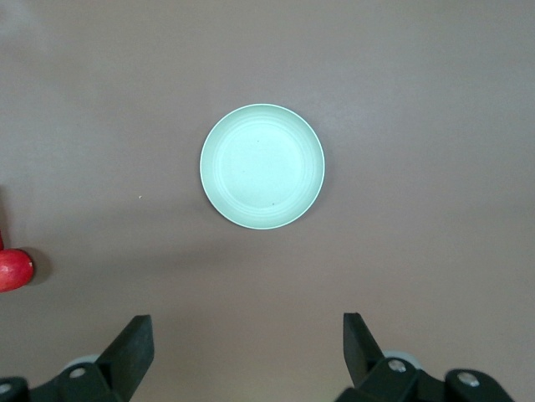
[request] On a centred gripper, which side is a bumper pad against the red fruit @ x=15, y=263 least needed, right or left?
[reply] right
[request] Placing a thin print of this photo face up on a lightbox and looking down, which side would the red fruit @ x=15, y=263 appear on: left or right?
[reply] left
